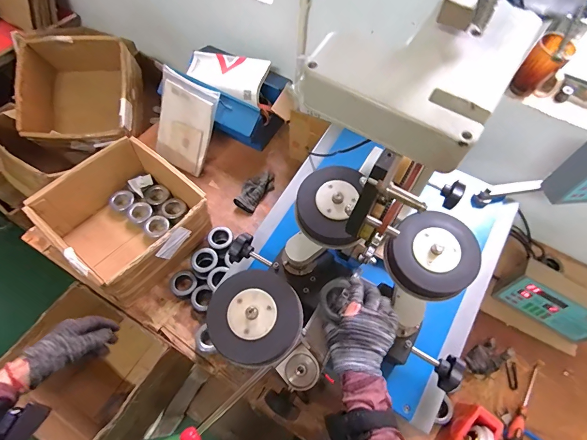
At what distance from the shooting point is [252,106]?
102.1 centimetres

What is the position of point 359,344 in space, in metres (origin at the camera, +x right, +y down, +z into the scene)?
(0.093, 0.176, 0.479)

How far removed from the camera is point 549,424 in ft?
2.59

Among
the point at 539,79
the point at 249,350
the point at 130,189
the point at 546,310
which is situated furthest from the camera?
the point at 130,189

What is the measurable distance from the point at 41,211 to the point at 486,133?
1.15m

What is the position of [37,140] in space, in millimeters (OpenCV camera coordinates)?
(-797, -247, 1054)

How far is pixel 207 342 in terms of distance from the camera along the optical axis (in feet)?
2.73

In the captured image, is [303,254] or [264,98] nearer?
[303,254]

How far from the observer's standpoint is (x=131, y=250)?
37.79 inches

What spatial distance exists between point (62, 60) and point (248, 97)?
26.99 inches

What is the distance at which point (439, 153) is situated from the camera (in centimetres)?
20.1

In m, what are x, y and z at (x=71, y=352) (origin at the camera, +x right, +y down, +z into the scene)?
(-0.323, 0.194, 0.494)

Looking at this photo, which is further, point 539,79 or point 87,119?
point 87,119

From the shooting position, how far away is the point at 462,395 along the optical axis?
2.660 feet

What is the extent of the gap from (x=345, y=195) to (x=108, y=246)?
2.391 ft

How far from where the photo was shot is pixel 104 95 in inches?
49.47

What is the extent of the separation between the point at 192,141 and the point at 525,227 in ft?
3.44

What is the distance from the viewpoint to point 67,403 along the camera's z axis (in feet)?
3.34

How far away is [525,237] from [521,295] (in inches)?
8.82

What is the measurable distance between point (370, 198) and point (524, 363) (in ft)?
2.45

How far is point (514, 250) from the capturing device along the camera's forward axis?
1007 mm

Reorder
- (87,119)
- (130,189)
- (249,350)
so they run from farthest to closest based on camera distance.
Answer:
1. (87,119)
2. (130,189)
3. (249,350)
